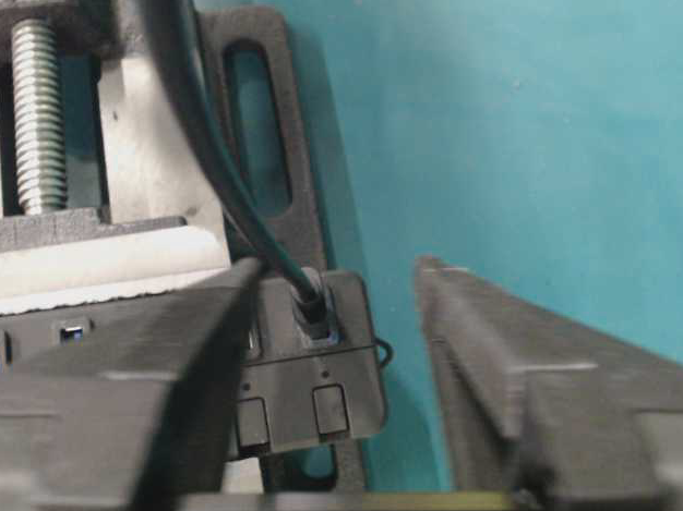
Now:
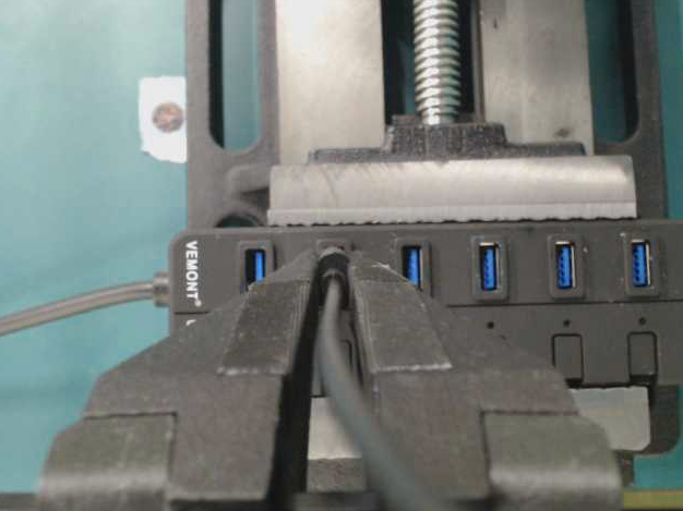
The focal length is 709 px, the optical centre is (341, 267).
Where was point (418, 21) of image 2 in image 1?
[18, 117]
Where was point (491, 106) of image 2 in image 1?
[115, 192]
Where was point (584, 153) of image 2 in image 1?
[183, 225]
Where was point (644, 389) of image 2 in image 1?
[255, 460]
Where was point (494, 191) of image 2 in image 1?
[81, 273]
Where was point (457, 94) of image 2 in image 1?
[60, 184]
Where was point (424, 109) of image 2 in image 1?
[26, 201]
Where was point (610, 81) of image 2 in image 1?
[271, 160]
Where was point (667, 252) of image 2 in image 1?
[267, 312]
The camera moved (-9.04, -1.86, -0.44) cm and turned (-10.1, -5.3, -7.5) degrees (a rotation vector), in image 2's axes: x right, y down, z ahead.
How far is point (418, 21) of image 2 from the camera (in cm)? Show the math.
Match in image 1: (18, 117)
Lens distortion: small
With the camera's turn undone = (18, 117) rotated by (10.1, 5.3, 7.5) degrees = (108, -50)
Disparity in x = 108 - 418 = -310 px
Pixels from centre = 108 - 341 = -233 px
Depth = (focal length × move right - pixels from centre × move ahead) / disparity = (709 × (-9.04) - (-233) × (-0.44)) / (-310) = (-6409.36 - 102.52) / (-310) = -6511.88 / (-310) = 21.0 cm
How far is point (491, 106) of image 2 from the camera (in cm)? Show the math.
Match in image 1: (115, 192)
Lens distortion: small
With the camera's turn undone = (115, 192) rotated by (10.1, 5.3, 7.5) degrees = (198, 40)
Disparity in x = 198 - 491 = -293 px
Pixels from centre = 198 - 341 = -143 px
Depth = (focal length × move right - pixels from centre × move ahead) / disparity = (709 × (-9.04) - (-143) × (-0.44)) / (-293) = (-6409.36 - 62.92) / (-293) = -6472.28 / (-293) = 22.1 cm
